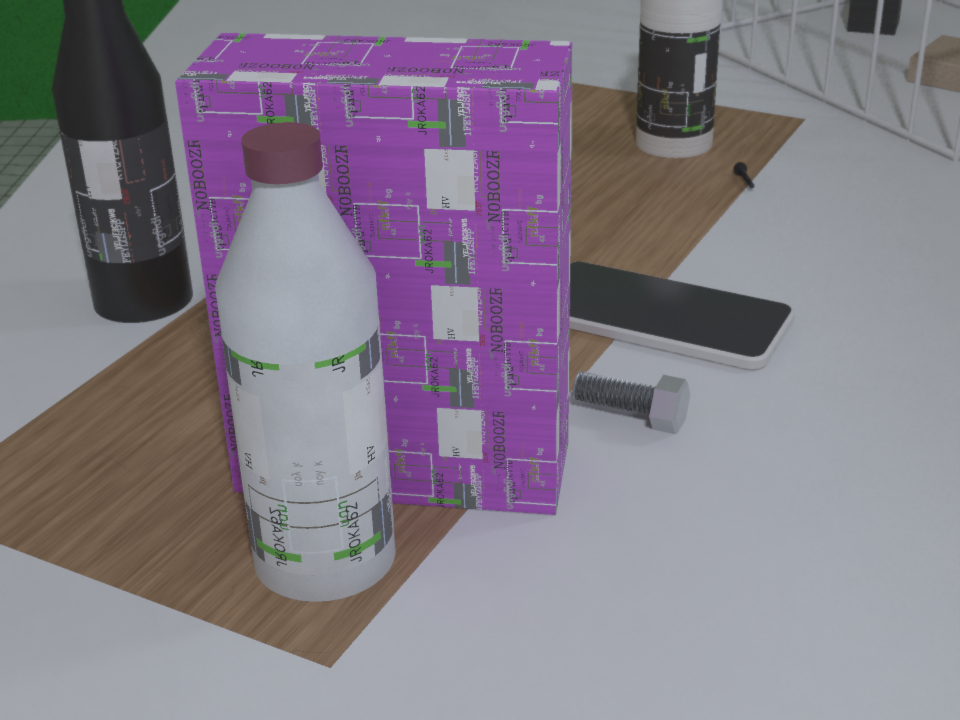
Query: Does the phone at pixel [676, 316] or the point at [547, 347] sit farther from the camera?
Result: The phone at pixel [676, 316] is the farther one.
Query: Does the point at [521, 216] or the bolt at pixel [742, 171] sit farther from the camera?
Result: The bolt at pixel [742, 171] is the farther one.
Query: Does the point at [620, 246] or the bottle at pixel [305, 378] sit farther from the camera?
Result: The point at [620, 246] is the farther one.
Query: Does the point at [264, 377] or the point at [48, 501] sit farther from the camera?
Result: The point at [48, 501] is the farther one.
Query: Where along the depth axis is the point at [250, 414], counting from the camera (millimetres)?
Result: I'd estimate 571 mm.
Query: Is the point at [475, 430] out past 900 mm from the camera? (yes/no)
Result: no
